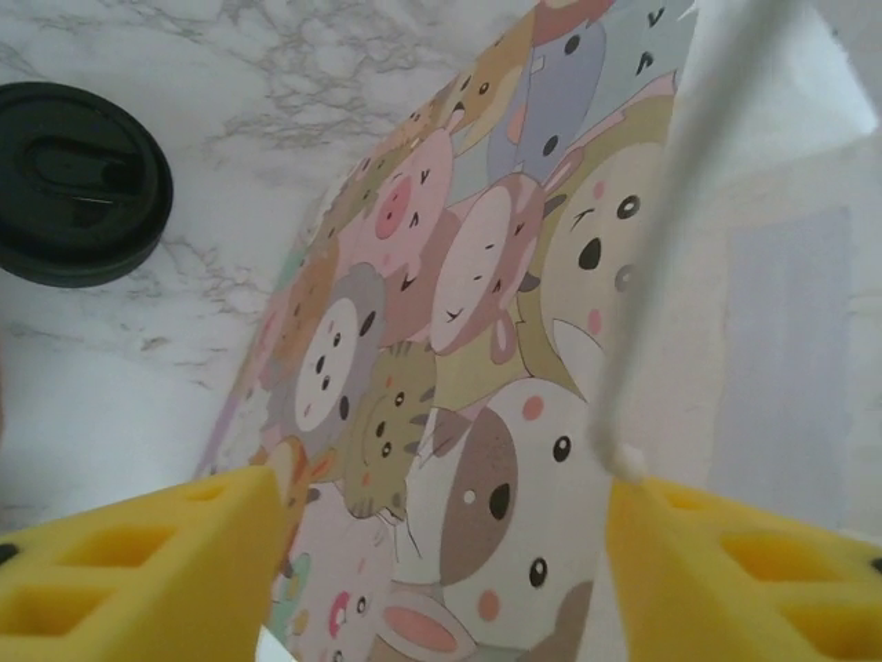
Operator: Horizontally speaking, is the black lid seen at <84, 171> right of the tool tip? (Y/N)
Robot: N
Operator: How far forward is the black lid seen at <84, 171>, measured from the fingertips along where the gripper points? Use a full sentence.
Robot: In the gripper's forward direction, the gap from the tips to the black lid seen at <84, 171> measures 170 millimeters.
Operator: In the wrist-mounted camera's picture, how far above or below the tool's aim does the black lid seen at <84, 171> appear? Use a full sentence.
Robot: The up/down move of the end effector in its own frame that lines it up with the black lid seen at <84, 171> is 16 millimeters up.
